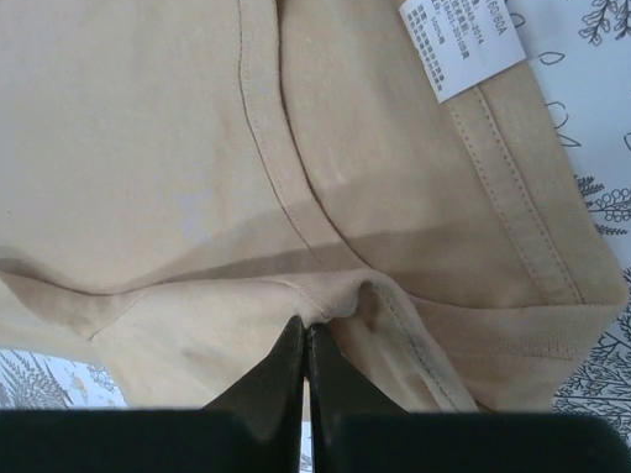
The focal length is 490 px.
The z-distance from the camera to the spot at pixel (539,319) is 162 millimetres.
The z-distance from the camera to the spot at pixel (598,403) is 165 millimetres.
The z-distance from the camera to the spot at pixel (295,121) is 191 millimetres.
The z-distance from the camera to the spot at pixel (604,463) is 31 millimetres.
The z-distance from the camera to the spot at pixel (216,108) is 208 millimetres.
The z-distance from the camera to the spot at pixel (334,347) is 114 millimetres.
